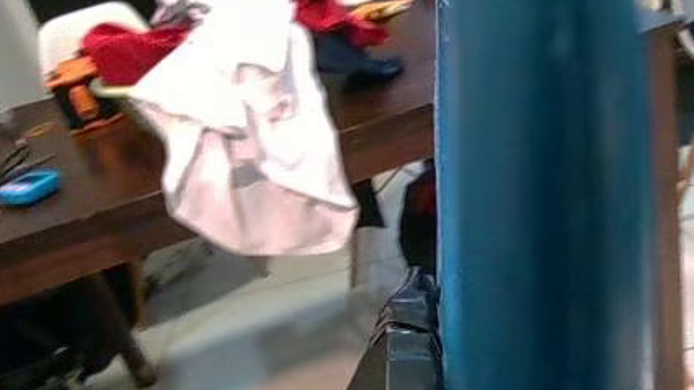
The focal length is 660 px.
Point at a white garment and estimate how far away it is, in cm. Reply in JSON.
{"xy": [235, 105], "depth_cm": 70.4}
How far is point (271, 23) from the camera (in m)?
0.75
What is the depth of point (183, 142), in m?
0.71
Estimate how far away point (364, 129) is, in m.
0.73
